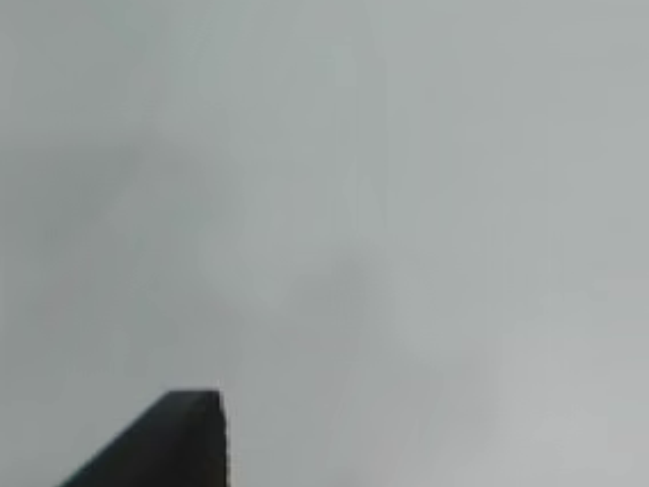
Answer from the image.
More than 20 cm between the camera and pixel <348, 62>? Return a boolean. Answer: true
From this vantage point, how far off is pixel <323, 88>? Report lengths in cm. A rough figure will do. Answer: 47
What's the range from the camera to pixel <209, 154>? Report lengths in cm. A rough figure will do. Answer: 46
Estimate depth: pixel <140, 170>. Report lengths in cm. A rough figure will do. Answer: 46
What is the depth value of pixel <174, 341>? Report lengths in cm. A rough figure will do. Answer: 41
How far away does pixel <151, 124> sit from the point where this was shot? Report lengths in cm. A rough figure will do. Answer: 47
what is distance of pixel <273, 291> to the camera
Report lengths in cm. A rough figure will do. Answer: 42
